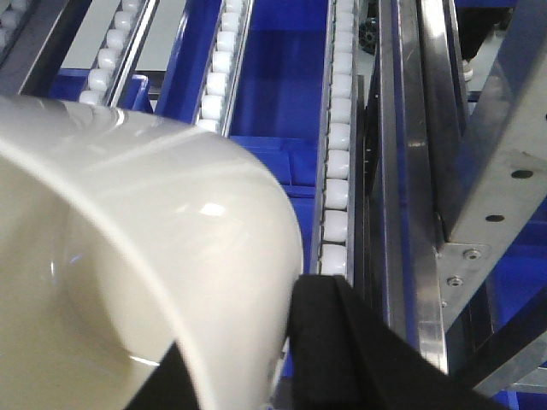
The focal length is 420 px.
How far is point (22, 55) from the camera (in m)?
0.494
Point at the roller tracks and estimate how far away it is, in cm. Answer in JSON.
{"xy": [338, 154], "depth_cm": 42.2}
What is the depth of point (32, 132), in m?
0.075
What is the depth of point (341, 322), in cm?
9.3
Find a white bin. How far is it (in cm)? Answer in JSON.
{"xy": [129, 257], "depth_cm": 6.5}
